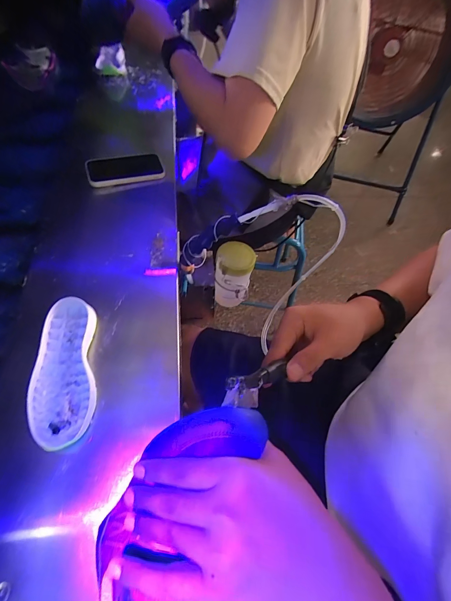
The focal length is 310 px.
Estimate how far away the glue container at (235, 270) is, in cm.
62.2
